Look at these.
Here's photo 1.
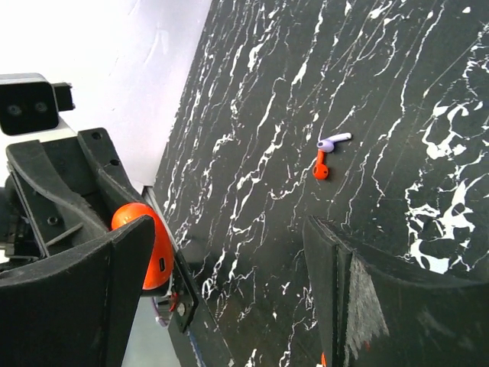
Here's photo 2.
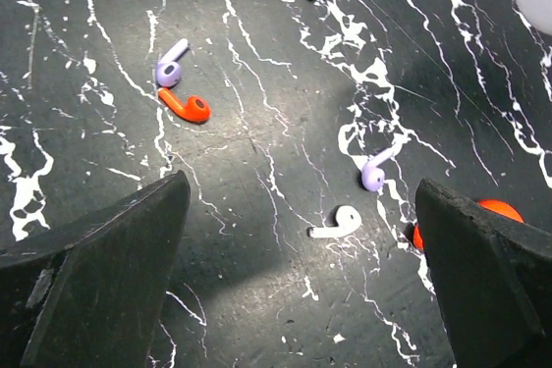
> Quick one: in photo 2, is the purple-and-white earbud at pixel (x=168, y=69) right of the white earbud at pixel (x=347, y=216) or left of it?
Left
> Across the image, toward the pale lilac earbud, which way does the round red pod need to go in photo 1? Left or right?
Right
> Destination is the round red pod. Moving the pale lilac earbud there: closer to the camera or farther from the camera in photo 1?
Closer
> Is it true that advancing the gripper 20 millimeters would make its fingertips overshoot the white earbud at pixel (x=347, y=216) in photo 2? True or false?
False
